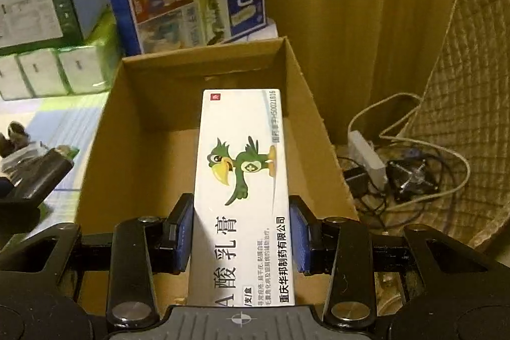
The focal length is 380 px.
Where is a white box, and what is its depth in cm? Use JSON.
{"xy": [240, 265], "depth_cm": 11.8}
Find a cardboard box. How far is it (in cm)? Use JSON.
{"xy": [142, 159], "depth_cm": 48.4}
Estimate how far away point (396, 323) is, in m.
0.052
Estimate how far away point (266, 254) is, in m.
0.120
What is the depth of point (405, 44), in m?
0.863
